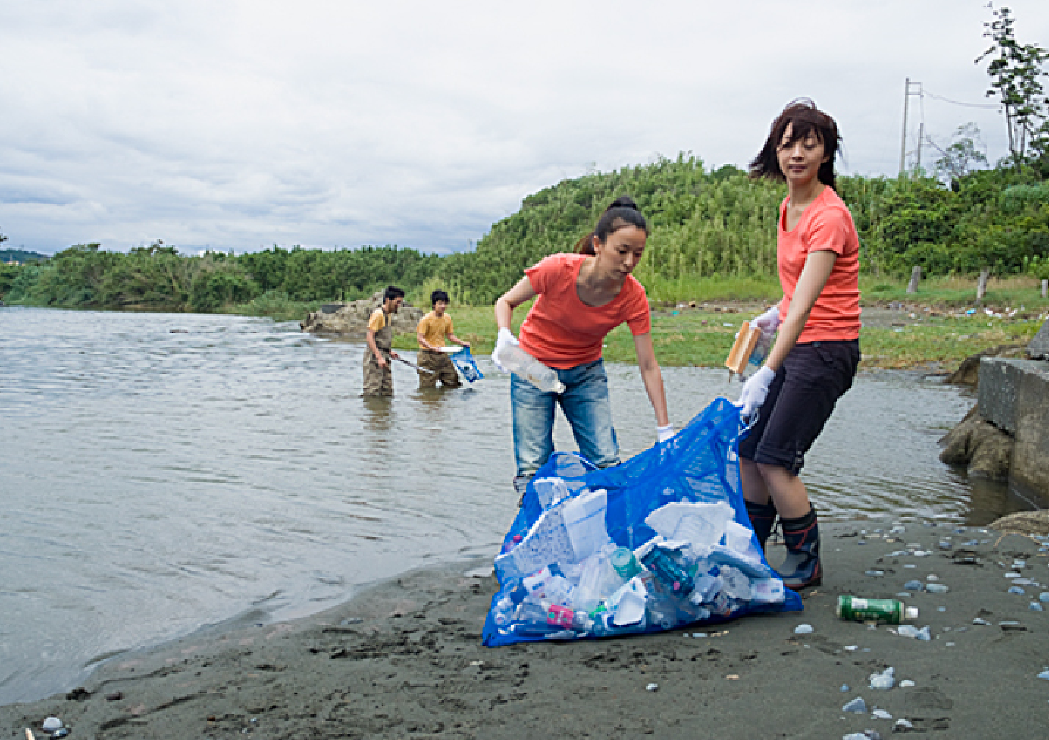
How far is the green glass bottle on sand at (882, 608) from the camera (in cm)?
325.0
